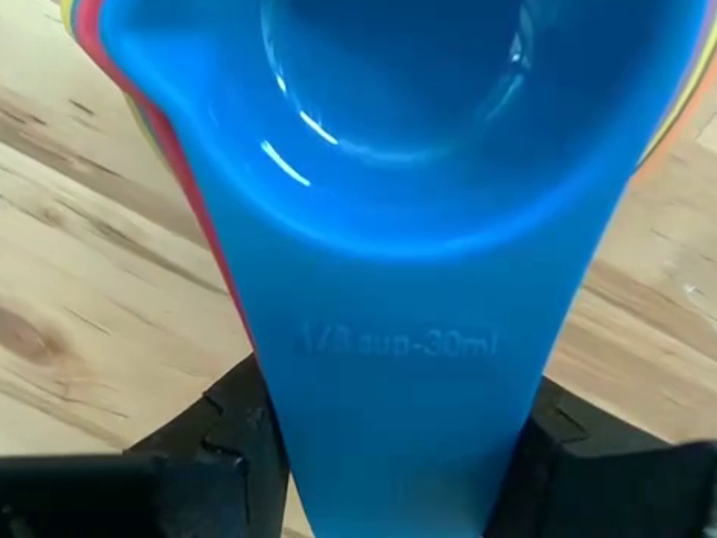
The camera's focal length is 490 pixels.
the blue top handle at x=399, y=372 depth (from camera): 64 millimeters
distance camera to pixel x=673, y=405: 154 millimeters
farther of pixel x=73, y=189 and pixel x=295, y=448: pixel x=73, y=189
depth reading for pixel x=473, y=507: 79 millimeters
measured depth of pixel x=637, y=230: 134 millimeters
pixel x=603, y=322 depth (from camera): 145 millimeters
